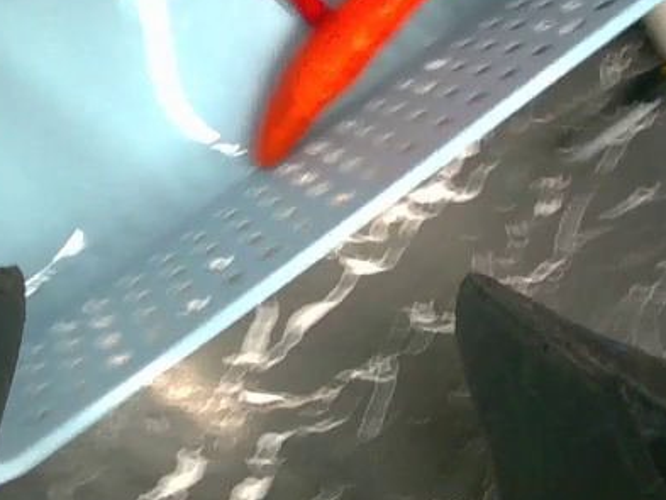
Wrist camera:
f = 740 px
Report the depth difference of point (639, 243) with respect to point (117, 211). Compared with point (117, 211), point (639, 243) is farther from the lens by 4.9 in.
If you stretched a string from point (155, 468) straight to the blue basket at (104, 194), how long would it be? The 3D distance between point (155, 468) and the blue basket at (104, 194) comes to 5.0 in.
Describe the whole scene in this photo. A light blue plastic container with rows of small holes along its side fills the upper left, and a shiny red-orange object sits in or over it. Below is a dark, glossy, crinkled surface with bright reflections. Dark gripper fingers show at the left and right edges.
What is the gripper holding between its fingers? Nothing; the gripper looks open and empty.
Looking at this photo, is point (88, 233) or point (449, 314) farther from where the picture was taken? Out of point (88, 233) and point (449, 314), the one further from the camera is point (449, 314).
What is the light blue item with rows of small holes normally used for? Holding or storing things
